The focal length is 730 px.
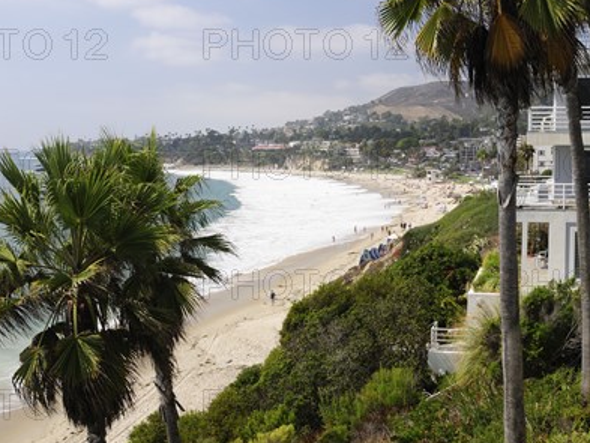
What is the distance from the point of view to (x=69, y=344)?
7.89 meters

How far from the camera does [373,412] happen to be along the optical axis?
517 inches

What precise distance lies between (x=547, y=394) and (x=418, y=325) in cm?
625

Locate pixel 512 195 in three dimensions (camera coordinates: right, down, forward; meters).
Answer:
(2.43, -0.28, 7.98)

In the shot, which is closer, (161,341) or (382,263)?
(161,341)

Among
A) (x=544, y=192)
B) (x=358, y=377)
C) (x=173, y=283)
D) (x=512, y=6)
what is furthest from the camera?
(x=544, y=192)

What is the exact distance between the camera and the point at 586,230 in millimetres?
10195

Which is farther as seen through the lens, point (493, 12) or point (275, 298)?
point (275, 298)

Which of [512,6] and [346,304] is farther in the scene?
[346,304]

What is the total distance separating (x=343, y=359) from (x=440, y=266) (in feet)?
22.8

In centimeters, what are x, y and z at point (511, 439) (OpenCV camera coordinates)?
(242, 244, 803)

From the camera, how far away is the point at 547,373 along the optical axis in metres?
12.9

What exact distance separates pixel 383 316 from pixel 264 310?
76.4 feet

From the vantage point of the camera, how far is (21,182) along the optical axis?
883 centimetres

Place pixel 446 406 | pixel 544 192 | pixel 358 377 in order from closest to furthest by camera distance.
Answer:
pixel 446 406, pixel 358 377, pixel 544 192

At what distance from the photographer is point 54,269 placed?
8.42 metres

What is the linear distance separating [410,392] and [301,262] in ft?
140

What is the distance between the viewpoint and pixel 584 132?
61.9 feet

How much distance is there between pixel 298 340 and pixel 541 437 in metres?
10.4

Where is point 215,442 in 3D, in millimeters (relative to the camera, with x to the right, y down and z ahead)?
(-1653, 4627, 15541)

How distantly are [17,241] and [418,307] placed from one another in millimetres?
11301

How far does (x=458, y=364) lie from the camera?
1424cm

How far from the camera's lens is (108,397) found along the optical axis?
797 cm
